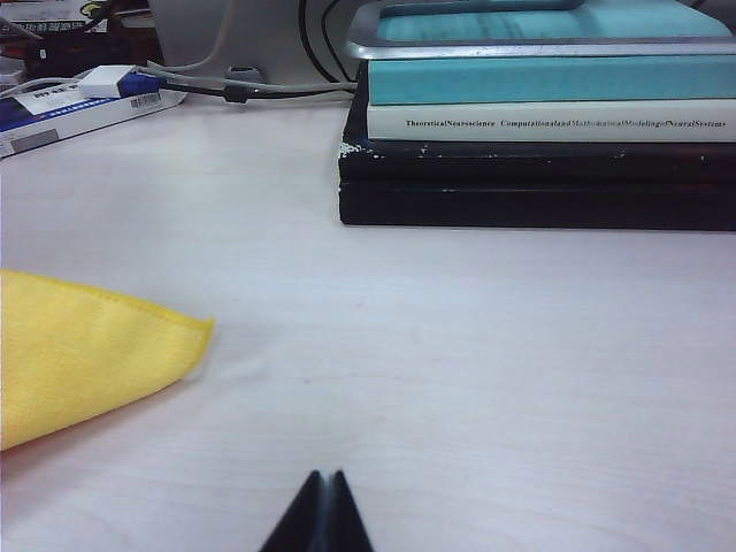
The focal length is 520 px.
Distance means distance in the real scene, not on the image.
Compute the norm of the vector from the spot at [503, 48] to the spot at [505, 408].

0.233 m.

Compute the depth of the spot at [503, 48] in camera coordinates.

0.342 m.

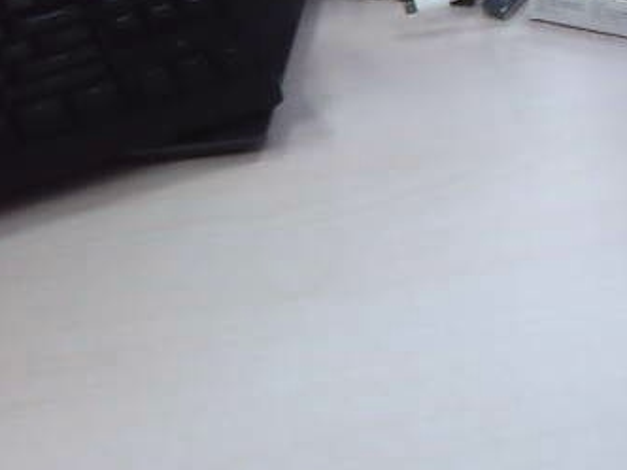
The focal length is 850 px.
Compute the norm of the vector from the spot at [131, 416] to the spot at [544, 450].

0.135 m.

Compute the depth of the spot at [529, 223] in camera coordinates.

0.342 m.

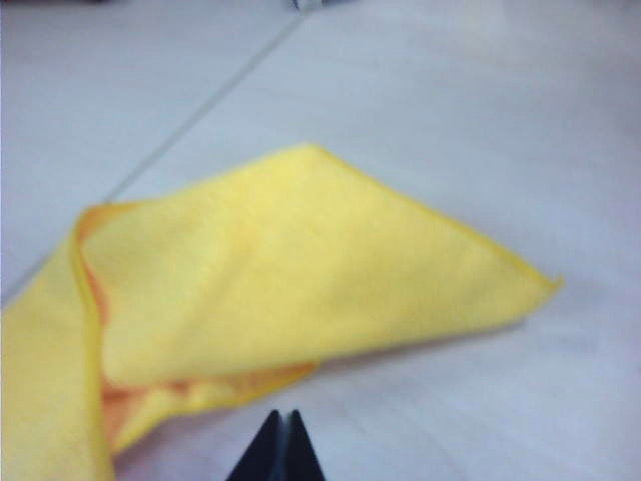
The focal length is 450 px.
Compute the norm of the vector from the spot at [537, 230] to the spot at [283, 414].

0.172 m.

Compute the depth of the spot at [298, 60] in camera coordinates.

0.395 m.

